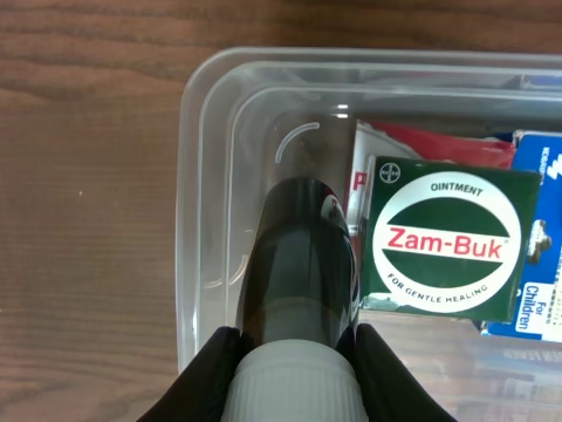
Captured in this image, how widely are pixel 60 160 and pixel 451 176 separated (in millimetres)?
214

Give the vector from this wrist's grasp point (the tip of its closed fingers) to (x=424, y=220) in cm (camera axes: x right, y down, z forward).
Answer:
(5.4, -3.0, 4.8)

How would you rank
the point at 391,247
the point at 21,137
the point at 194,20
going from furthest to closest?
the point at 21,137 > the point at 194,20 > the point at 391,247

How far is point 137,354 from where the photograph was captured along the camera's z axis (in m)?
0.244

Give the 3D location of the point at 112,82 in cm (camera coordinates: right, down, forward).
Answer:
(-9.5, -7.3, 21.6)

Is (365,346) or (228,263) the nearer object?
(365,346)

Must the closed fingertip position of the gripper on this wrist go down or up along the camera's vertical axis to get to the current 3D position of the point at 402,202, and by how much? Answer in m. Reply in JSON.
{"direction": "up", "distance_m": 0.037}

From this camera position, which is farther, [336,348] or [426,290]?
[426,290]

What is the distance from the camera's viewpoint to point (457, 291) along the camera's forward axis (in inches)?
5.79

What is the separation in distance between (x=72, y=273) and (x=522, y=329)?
0.258m

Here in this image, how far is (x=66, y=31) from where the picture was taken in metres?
0.213

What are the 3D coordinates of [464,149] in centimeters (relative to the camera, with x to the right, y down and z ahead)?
(8.2, -2.7, 16.8)

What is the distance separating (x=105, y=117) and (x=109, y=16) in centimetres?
5.5

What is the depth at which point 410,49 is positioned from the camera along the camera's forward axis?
0.196 metres

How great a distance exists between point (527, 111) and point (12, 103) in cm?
28.8

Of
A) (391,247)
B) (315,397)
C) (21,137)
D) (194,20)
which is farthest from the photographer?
(21,137)

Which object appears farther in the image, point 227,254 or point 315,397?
point 227,254

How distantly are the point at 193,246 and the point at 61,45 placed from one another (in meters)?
0.137

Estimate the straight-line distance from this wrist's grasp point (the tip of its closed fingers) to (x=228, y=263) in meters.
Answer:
0.135

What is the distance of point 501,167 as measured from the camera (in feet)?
0.546

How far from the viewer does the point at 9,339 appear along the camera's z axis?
0.252 meters

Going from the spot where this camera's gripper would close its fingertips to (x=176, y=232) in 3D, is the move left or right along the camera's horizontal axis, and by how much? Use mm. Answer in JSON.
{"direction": "left", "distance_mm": 62}

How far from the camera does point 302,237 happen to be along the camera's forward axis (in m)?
0.111

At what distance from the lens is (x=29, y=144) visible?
8.96 inches

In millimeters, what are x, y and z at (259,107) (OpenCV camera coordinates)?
(-12, -57, 209)

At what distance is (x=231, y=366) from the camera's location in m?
0.082

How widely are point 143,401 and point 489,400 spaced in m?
0.217
